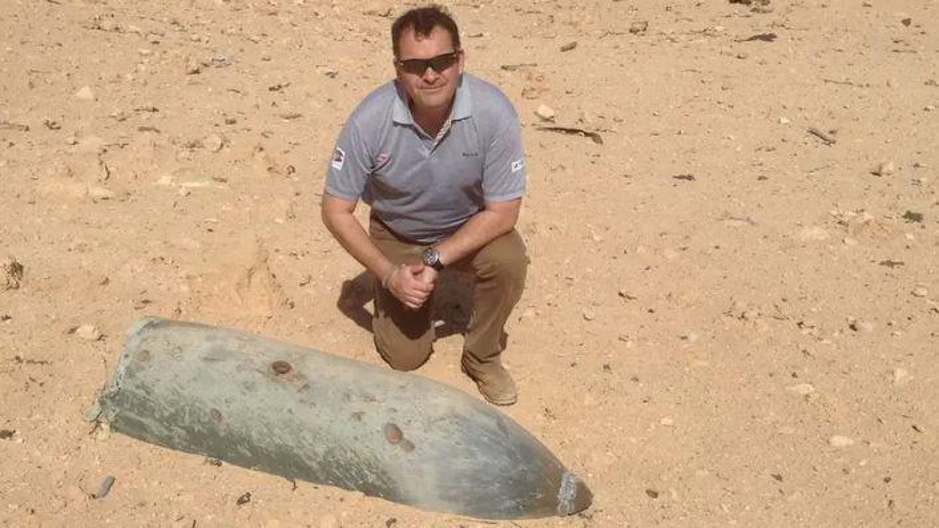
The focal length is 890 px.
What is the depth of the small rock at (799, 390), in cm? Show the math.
Edge pixels: (787, 389), (815, 389)
Physical size ≈ 11.1 cm
Size in the image = 815 - 787 = 28 px
Distance from the camera = focal length · physical size / size in the image = 890 · 11.1 / 28 = 352.8 cm
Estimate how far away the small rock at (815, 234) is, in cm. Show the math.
Edge pixels: (797, 235), (829, 234)
Physical size ≈ 16.7 cm
Size in the image = √((829 - 797)² + (235 - 234)²) = 32 px
Distance from the camera = focal length · physical size / size in the image = 890 · 16.7 / 32 = 464.5 cm
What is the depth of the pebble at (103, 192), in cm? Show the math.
Edge pixels: (87, 192), (115, 192)
Physical size ≈ 14.3 cm
Size in the image = 115 - 87 = 28 px
Distance from the camera = focal length · physical size / size in the image = 890 · 14.3 / 28 = 454.5 cm
